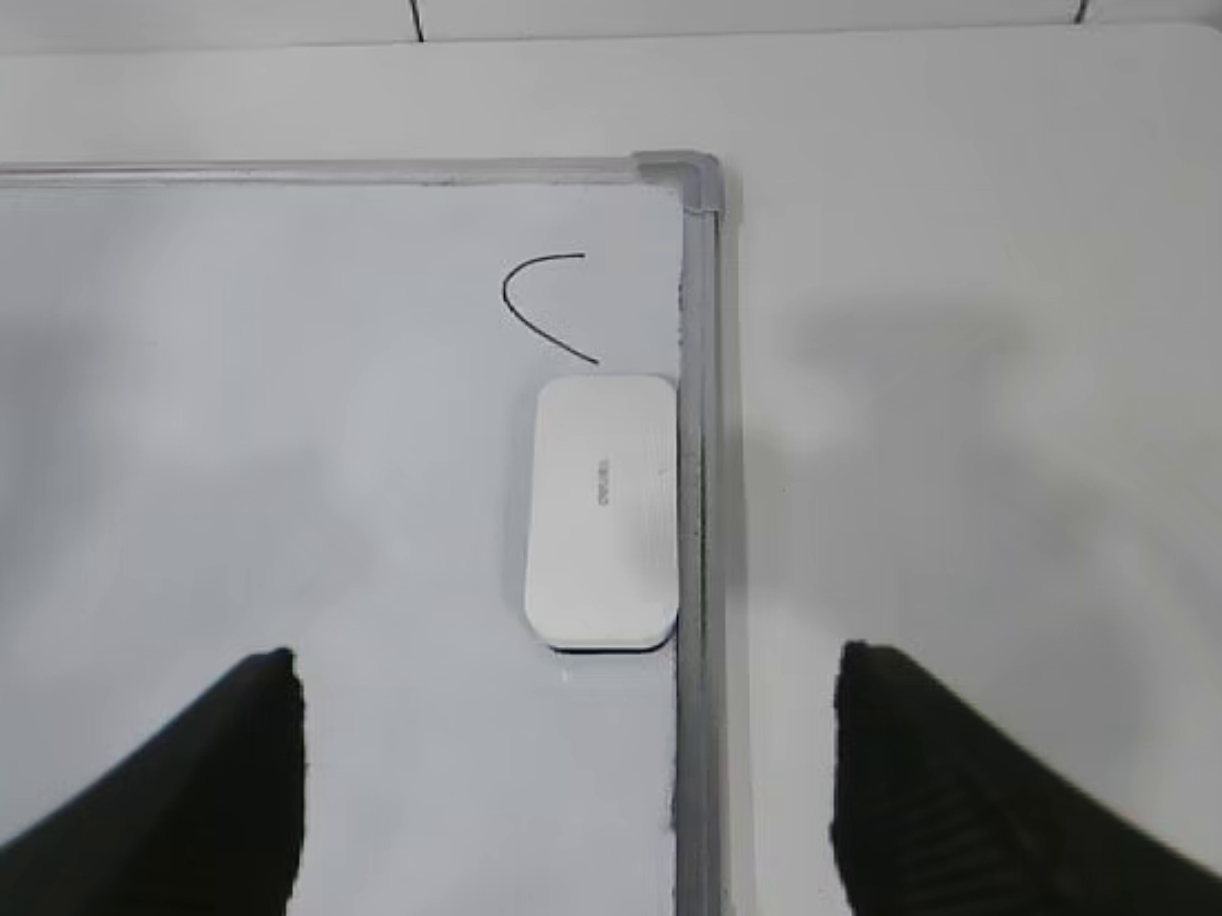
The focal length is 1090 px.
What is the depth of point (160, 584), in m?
0.481
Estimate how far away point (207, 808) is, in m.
0.091
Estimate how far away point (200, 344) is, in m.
0.557
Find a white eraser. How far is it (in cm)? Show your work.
Pixel: (602, 555)
Edges: (531, 512), (677, 512)
Apparent size = 677 - 531 = 146 px
Actual size ≈ 6.1 cm
Distance from the camera = focal length · actual size / apparent size = 1090 · 6.1 / 146 = 45.5 cm
